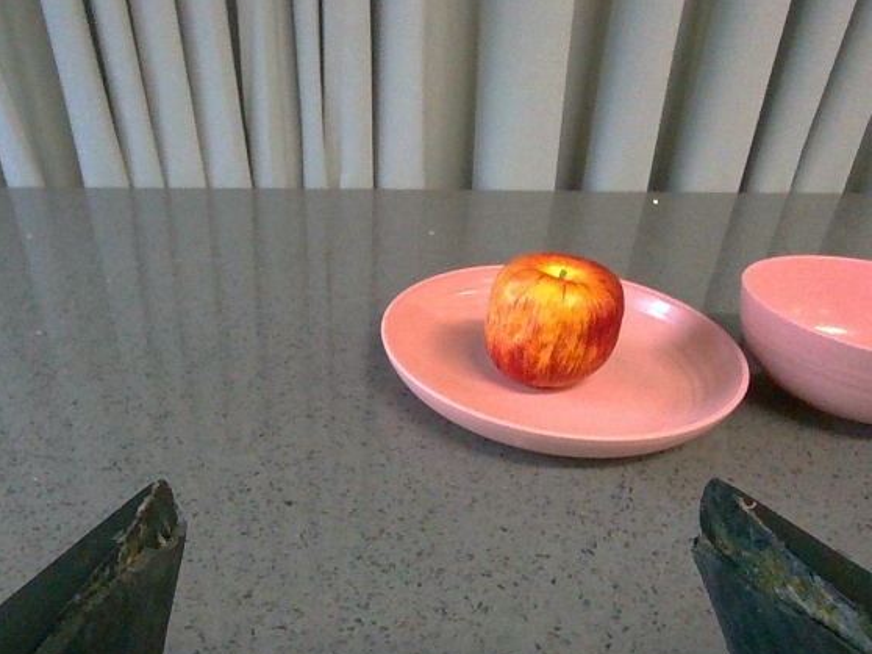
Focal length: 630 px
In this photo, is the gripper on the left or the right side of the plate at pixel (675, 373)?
Left
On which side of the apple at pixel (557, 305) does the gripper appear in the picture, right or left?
Left
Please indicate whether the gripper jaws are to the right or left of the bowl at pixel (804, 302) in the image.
Left
